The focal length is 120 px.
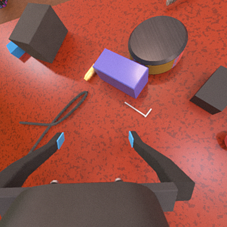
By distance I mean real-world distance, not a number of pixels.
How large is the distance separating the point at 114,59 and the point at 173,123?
13.0cm

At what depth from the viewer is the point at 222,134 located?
0.17m

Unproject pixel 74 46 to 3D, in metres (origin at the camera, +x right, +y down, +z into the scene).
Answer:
(-0.084, -0.144, 0.265)

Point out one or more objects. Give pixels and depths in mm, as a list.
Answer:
- block (121, 73): 178 mm
- can (158, 43): 183 mm
- box (39, 32): 224 mm
- hex key (138, 111): 201 mm
- plug (89, 74): 228 mm

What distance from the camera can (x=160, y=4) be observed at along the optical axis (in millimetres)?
236

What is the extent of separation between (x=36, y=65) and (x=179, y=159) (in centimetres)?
34.1

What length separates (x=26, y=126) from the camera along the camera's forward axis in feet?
0.83

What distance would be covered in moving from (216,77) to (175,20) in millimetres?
100

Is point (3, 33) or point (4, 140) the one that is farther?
point (3, 33)

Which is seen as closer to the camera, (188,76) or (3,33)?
(188,76)

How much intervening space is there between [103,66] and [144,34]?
0.260 ft

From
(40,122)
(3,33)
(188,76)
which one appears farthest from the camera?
(3,33)

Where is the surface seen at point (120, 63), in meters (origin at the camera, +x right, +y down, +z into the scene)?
(0.010, -0.074, 0.182)

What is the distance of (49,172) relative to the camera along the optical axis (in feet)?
0.72

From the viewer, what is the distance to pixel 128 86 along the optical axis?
0.566 feet

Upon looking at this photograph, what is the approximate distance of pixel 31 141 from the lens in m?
0.24

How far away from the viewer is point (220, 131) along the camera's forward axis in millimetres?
173

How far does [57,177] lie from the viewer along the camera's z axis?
21.3 centimetres
